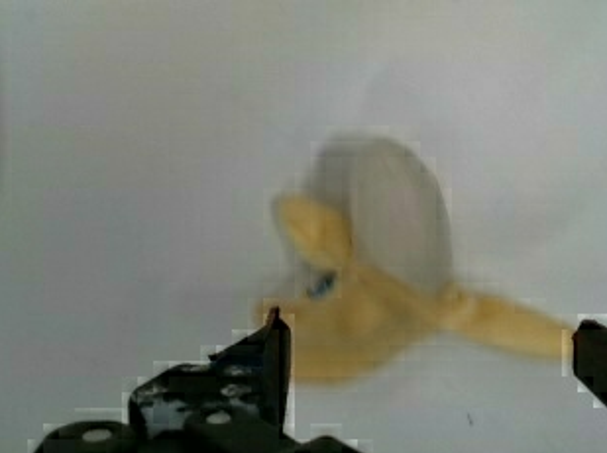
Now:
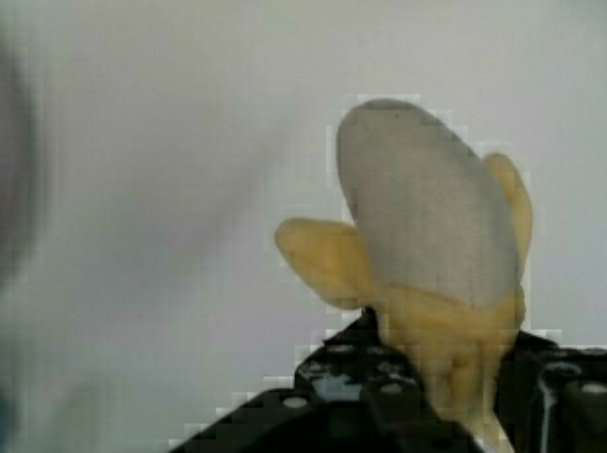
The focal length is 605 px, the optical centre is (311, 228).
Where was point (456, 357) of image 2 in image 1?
moved
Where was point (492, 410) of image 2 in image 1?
moved
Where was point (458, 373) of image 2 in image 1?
moved
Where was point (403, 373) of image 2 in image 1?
on the gripper
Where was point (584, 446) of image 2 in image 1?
on the gripper
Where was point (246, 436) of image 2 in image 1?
on the gripper
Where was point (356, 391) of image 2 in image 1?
on the gripper
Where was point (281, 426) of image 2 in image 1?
on the gripper
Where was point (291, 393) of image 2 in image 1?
on the gripper
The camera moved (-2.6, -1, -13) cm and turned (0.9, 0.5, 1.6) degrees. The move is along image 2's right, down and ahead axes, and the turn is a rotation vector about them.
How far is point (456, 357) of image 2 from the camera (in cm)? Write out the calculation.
In image 1: it moved, so can't triangulate
Depth by eye ≈ 14.1 cm
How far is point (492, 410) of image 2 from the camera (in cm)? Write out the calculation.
In image 1: it moved, so can't triangulate
Depth by eye ≈ 14.7 cm
